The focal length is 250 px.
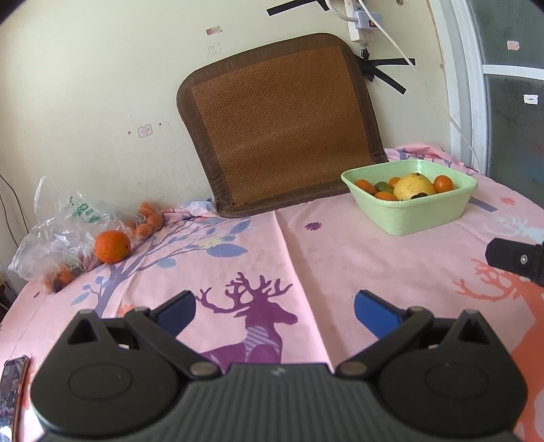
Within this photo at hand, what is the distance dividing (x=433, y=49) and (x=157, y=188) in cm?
78.0

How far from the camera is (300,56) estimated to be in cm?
41.9

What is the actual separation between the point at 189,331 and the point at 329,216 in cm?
26.2

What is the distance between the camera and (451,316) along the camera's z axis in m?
0.175

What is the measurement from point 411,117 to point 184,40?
55.1cm

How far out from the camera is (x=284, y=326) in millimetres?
216

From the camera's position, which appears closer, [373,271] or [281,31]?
[373,271]

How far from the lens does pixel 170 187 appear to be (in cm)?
53.5

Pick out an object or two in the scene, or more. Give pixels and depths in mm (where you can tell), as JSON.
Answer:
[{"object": "large yellow fruit", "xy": [415, 186], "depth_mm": 292}, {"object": "cloth", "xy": [305, 245], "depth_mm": 327}, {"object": "clear bag", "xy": [58, 234]}]

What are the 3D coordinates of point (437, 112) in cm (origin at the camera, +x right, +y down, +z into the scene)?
(41.6, -31.9, 51.2)

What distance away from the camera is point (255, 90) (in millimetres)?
447

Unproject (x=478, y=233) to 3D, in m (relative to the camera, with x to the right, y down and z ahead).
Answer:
(0.259, 0.000, 0.254)

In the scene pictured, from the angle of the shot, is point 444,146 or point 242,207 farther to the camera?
point 444,146

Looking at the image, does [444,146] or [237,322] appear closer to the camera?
[237,322]

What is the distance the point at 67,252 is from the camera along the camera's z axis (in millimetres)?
382

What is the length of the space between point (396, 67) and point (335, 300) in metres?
0.557

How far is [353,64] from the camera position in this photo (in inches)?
17.14

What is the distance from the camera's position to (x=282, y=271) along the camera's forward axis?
0.289 metres
